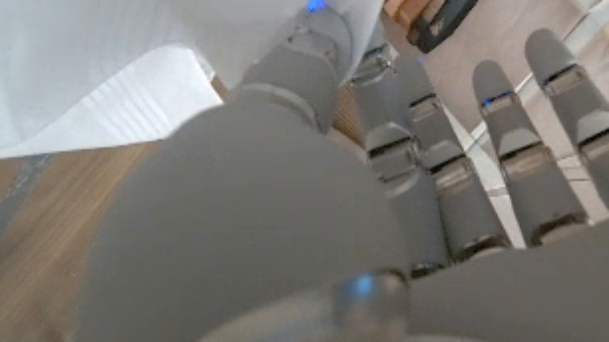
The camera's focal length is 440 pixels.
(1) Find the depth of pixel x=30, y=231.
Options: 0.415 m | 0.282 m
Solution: 0.415 m
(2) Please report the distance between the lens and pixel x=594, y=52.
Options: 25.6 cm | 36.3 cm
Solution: 36.3 cm
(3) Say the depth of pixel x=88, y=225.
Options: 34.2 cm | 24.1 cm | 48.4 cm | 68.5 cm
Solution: 48.4 cm
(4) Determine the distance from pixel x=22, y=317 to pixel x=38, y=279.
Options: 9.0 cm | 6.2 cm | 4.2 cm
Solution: 9.0 cm
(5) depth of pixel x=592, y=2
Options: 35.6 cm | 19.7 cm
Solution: 35.6 cm
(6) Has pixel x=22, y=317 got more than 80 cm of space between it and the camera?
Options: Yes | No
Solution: No
